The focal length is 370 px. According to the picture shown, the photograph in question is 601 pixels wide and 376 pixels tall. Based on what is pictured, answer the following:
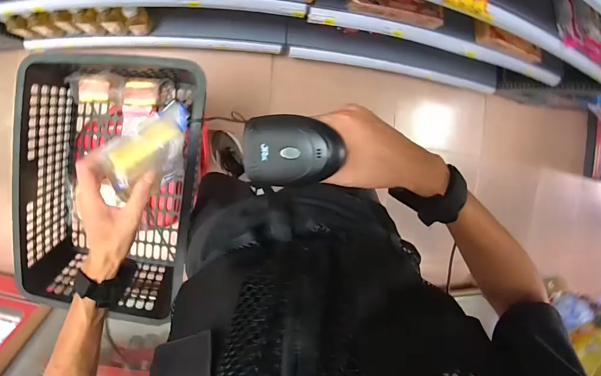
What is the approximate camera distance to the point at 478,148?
164.4 cm

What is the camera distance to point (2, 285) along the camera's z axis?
42.59 inches

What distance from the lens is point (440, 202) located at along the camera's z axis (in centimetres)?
33.4

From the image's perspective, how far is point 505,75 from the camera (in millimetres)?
1414

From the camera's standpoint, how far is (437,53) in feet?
4.300

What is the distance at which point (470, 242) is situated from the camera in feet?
1.111

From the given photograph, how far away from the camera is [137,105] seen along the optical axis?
705mm

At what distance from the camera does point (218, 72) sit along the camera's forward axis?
4.111ft

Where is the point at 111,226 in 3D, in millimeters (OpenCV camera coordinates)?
(-196, 42, 345)

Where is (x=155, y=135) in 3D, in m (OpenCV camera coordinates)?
(-0.140, -0.052, 0.332)

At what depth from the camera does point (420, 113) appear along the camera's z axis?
155.5 cm
